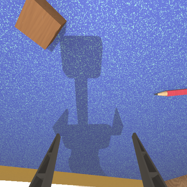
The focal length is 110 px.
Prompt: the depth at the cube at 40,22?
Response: About 0.099 metres

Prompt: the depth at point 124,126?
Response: About 0.263 metres

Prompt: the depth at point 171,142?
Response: About 0.319 metres

